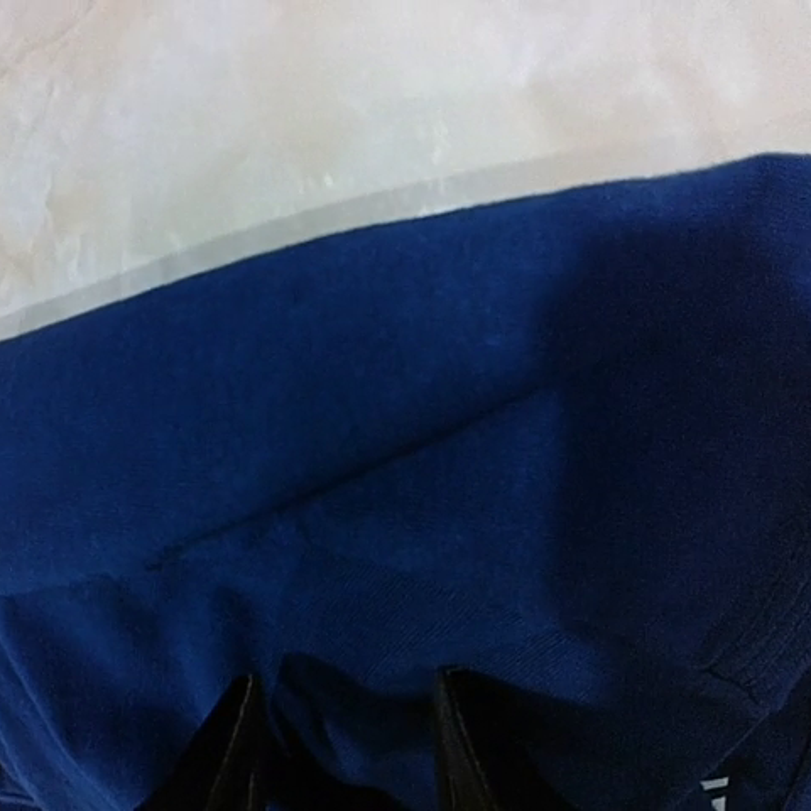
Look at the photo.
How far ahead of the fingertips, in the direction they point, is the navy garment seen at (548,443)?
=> 1.4 centimeters
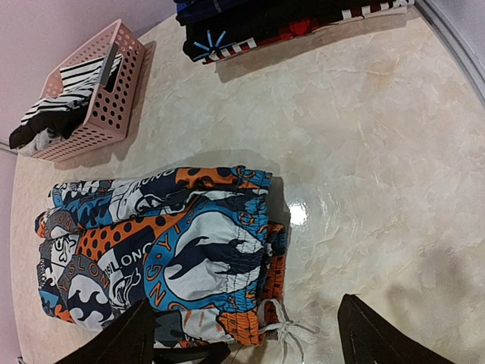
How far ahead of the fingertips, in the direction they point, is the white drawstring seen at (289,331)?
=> 7.3 centimeters
